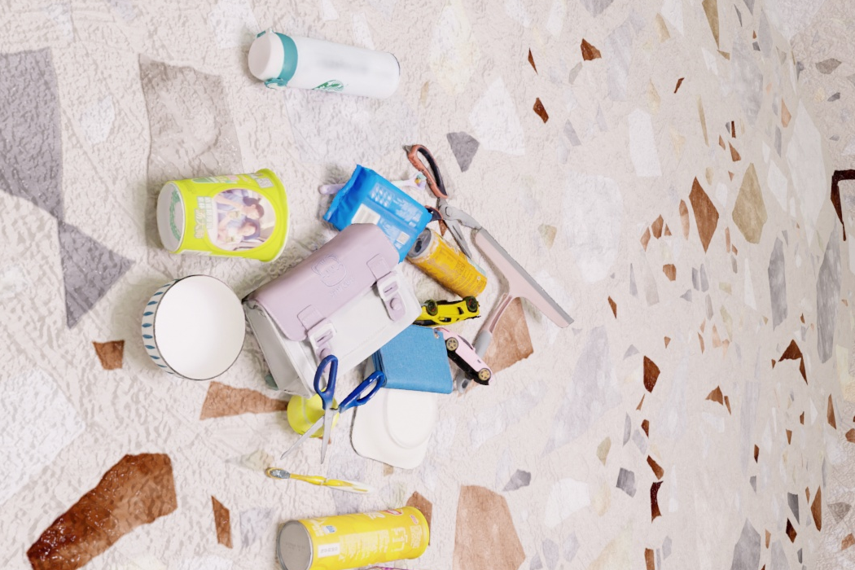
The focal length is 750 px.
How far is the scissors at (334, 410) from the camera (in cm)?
90.2
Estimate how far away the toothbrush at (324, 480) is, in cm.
98.5
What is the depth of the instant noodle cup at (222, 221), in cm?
85.2
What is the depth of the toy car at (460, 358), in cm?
114.8
